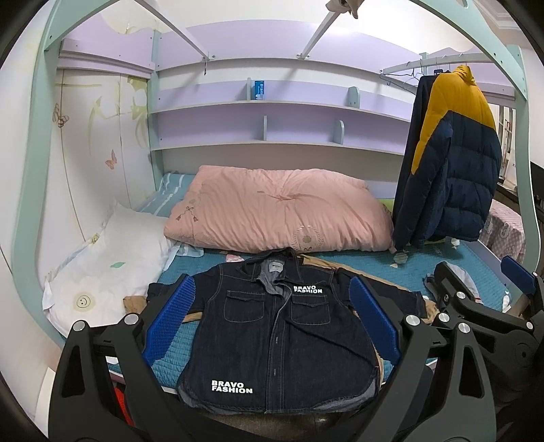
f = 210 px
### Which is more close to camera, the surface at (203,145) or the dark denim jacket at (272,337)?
the dark denim jacket at (272,337)

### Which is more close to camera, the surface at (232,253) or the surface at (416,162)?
the surface at (416,162)

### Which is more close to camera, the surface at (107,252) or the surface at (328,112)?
the surface at (107,252)

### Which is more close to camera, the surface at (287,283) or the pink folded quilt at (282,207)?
the surface at (287,283)

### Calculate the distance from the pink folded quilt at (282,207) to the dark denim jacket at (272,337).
~19.9 in

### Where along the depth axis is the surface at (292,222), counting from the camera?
~32.2 in

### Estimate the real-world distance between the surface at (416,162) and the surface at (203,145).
~44.4 in

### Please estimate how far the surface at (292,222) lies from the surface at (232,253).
~11.3 in

